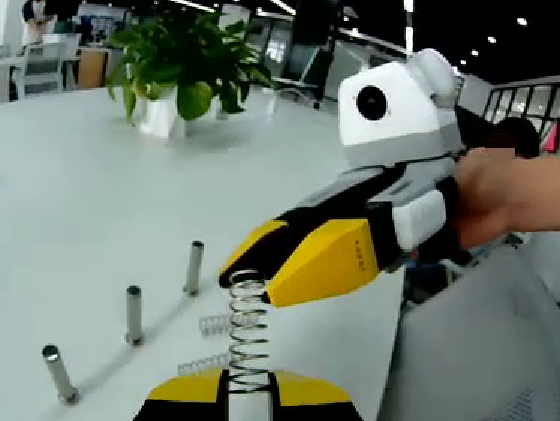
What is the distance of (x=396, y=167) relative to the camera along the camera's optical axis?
0.636 feet

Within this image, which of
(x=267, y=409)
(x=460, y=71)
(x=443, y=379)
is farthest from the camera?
(x=460, y=71)

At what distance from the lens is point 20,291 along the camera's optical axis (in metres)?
0.21

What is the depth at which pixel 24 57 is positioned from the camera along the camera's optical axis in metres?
1.90

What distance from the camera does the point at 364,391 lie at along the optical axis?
0.24m

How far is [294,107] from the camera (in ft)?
5.36

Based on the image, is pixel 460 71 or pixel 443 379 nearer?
pixel 443 379

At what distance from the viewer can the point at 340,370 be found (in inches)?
10.24

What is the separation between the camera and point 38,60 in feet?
6.72

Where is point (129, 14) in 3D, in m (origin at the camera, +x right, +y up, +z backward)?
(-2.746, 3.903, -4.777)

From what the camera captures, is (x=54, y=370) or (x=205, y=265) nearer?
(x=54, y=370)

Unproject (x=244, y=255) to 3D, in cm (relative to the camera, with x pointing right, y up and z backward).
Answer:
(-1.6, -2.0, -14.3)

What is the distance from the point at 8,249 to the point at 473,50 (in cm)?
664.6

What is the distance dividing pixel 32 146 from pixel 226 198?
421mm

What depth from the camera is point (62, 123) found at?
627mm

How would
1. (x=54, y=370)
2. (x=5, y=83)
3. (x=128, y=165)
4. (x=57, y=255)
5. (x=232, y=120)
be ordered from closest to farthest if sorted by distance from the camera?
(x=54, y=370) < (x=57, y=255) < (x=128, y=165) < (x=232, y=120) < (x=5, y=83)

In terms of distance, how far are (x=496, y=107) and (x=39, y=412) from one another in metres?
6.58

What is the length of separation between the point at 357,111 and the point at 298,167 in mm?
541

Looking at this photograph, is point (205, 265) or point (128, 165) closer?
point (205, 265)

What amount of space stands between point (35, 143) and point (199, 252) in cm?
51.2

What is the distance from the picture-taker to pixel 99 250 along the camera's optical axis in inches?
11.87

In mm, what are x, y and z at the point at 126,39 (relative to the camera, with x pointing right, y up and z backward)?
(-352, 422, -617)

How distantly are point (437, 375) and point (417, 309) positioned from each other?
10.7 cm
